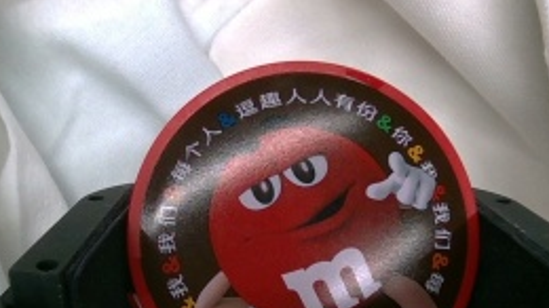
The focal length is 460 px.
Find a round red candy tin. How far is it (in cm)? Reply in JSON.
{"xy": [303, 226], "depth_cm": 8.0}
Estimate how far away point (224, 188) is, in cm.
8.0
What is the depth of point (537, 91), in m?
0.131
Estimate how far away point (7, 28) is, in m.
0.165
